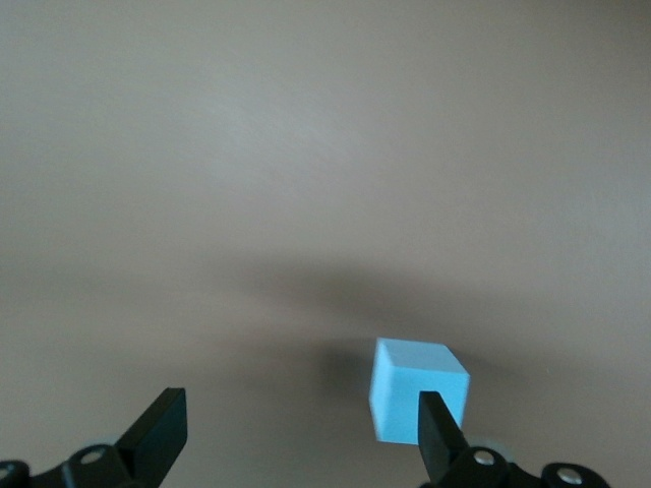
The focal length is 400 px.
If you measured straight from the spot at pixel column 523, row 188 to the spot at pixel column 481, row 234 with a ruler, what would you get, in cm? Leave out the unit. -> 5.1
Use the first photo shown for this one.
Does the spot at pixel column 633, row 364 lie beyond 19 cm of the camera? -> Yes.
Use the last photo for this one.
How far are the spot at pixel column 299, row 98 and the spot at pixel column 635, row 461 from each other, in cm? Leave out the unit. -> 44.3
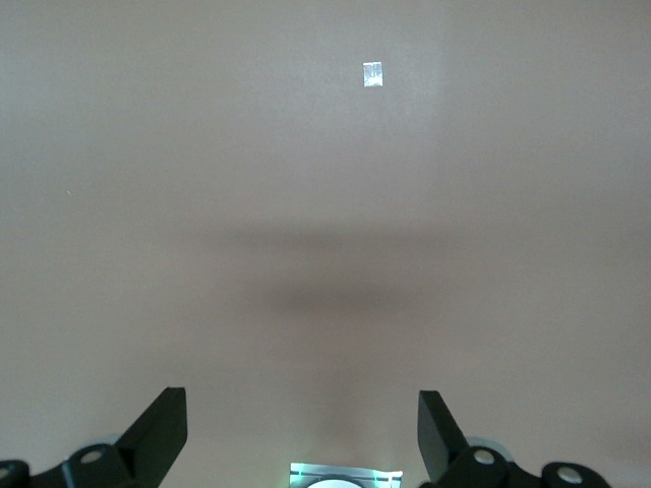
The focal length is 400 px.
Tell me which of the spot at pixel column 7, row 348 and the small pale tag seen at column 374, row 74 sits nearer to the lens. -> small pale tag seen at column 374, row 74
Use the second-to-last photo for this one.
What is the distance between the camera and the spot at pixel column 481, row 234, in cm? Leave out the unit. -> 33.3
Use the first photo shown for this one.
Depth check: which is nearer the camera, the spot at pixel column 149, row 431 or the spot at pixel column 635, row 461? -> spot at pixel column 149, row 431
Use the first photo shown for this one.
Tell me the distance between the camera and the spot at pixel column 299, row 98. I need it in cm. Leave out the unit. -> 32.0
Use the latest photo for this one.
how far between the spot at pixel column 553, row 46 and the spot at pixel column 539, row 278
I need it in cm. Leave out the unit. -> 31.7
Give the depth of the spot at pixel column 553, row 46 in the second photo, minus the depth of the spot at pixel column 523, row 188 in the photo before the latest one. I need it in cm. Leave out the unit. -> 17.7
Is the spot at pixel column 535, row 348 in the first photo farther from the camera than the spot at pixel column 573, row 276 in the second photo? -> No.
